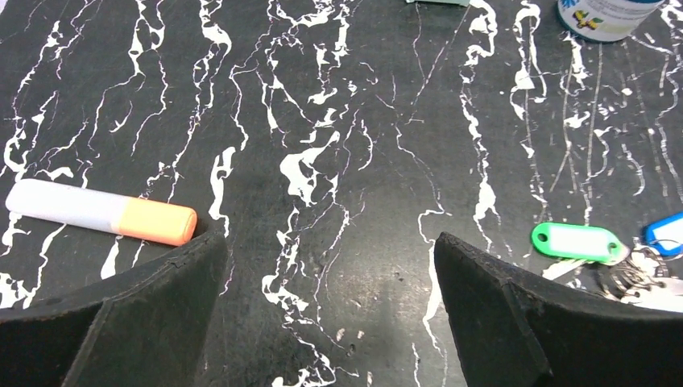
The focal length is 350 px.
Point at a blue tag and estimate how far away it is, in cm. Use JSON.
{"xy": [667, 235], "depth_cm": 22.3}
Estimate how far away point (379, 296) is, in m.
0.208
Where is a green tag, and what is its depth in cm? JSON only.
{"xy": [576, 241], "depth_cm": 21.4}
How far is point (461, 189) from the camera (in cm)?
23.4
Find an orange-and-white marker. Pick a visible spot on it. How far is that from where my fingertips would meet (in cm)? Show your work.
Where the fingertips would meet: pixel (329, 238), depth ≈ 14.9 cm
Orange-and-white marker: pixel (100, 213), depth ≈ 20.8 cm
Ahead = object depth - fingertip depth = 20.8 - 14.9 = 5.9 cm
Right of the fingertips ≈ -13.9 cm
Down from the fingertips ≈ -0.8 cm
Straight-line distance = √(ahead² + right² + down²) = √(5.9² + (-13.9)² + (-0.8)²) = 15.1 cm
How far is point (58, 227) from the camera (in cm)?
21.8
